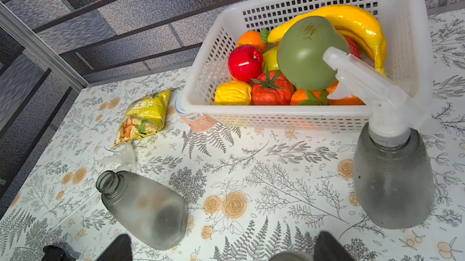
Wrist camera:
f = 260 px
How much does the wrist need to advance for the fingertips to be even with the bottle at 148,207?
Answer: It's 19.2 centimeters.
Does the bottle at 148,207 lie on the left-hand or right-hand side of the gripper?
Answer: Left for the bottle at 148,207.
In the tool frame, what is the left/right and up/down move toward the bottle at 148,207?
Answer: The gripper should go 10.0 centimeters left and 19.4 centimeters down.
